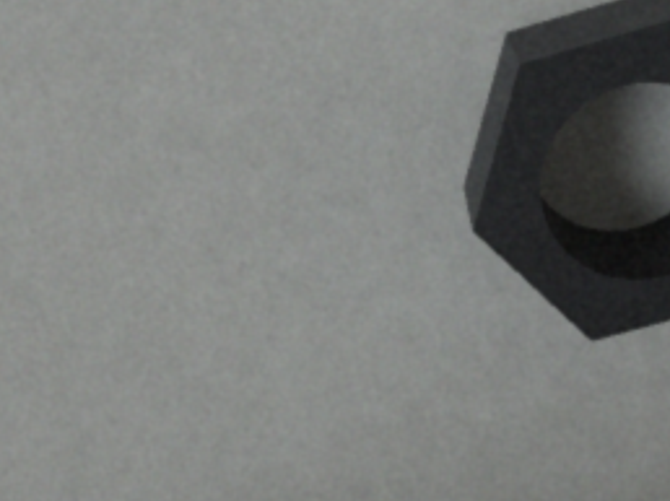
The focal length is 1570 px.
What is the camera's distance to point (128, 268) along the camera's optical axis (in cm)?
9.4

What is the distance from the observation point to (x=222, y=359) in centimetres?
9.6

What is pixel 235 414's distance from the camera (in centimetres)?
9.7

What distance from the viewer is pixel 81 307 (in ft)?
0.311

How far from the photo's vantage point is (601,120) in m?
0.091

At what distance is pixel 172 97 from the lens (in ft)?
0.297

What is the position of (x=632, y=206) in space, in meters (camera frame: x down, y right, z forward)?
(-0.003, 0.017, 0.092)

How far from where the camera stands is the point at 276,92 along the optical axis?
9.0 centimetres

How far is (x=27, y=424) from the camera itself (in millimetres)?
97

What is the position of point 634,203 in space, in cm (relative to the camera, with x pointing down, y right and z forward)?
(-0.3, 1.8, 9.2)

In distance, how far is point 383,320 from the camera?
95 mm
